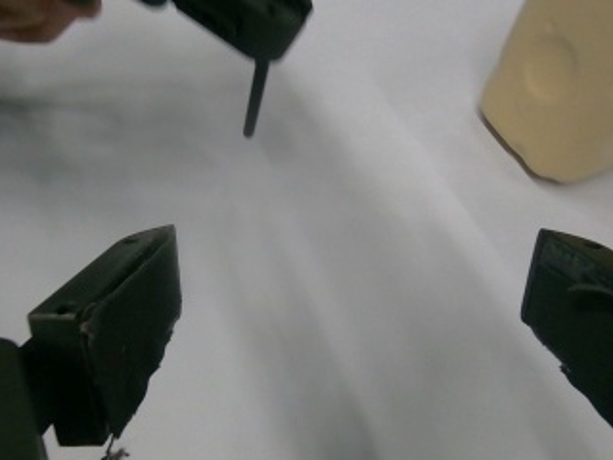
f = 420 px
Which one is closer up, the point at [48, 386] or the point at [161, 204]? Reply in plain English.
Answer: Between the point at [161, 204] and the point at [48, 386], the nearer to the camera turns out to be the point at [48, 386].
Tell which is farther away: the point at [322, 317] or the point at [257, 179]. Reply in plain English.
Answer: Between the point at [322, 317] and the point at [257, 179], the one lying at greater depth is the point at [257, 179].
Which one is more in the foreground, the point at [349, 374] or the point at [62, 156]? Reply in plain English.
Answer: Between the point at [349, 374] and the point at [62, 156], the lens is nearest to the point at [349, 374].
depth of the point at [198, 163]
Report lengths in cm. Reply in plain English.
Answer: The point at [198, 163] appears at a camera distance of 25.4cm.
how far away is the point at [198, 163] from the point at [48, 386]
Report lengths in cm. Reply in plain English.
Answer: Straight-line distance, the point at [48, 386] to the point at [198, 163]: 20.1cm.
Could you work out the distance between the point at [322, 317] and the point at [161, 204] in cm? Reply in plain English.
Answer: Straight-line distance, the point at [322, 317] to the point at [161, 204]: 11.3cm.
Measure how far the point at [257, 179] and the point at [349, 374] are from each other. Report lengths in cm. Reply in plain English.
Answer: Measured in 3D, the distance from the point at [257, 179] to the point at [349, 374] is 12.2cm.
